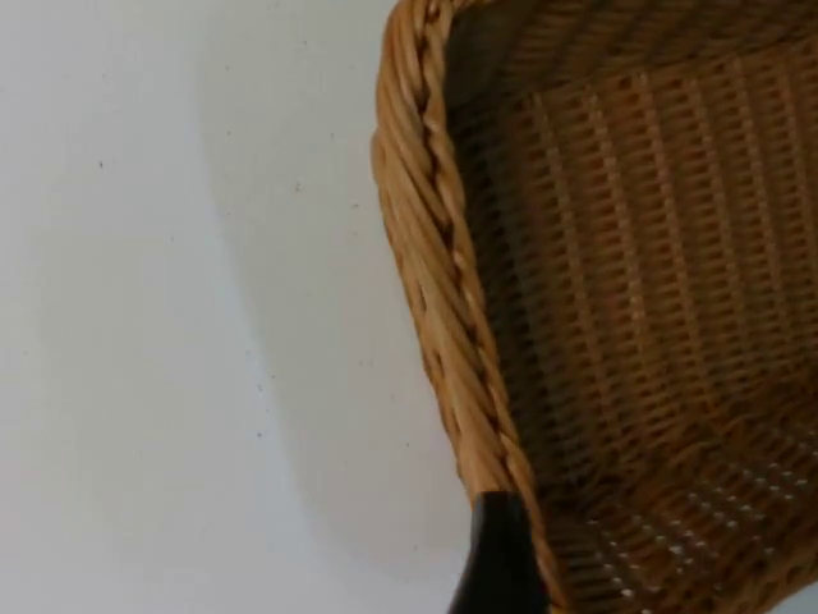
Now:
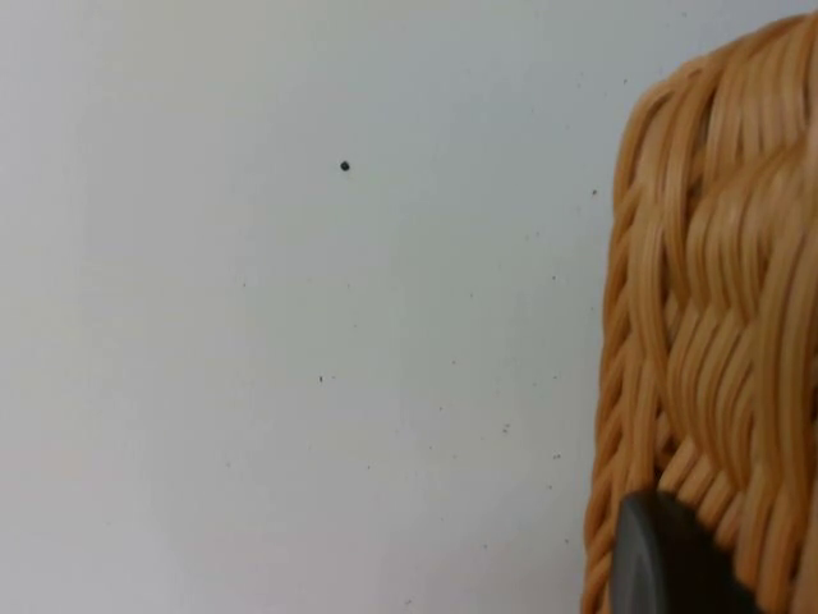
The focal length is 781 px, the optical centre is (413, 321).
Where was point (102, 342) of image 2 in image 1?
out of view
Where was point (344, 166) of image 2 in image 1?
out of view
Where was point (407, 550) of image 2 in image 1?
[245, 310]
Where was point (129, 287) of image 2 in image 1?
out of view
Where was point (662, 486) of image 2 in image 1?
moved
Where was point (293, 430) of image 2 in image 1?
[104, 220]
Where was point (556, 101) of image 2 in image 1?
out of view
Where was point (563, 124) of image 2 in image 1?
out of view
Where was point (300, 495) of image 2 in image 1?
[129, 277]
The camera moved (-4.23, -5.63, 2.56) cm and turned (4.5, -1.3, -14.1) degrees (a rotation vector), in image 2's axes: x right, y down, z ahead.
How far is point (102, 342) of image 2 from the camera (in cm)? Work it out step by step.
Same point in image 1: out of view, so can't triangulate
Depth ≈ 17.3 cm
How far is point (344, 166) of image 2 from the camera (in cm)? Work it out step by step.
Same point in image 1: out of view, so can't triangulate
Depth ≈ 19.4 cm
